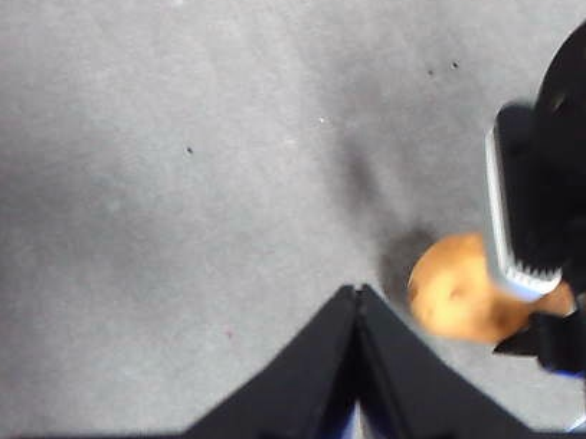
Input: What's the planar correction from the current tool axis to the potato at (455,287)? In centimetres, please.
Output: It's 5.5 centimetres to the right and 11.3 centimetres down.
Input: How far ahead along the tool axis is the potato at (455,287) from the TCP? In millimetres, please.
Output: About 212 millimetres.
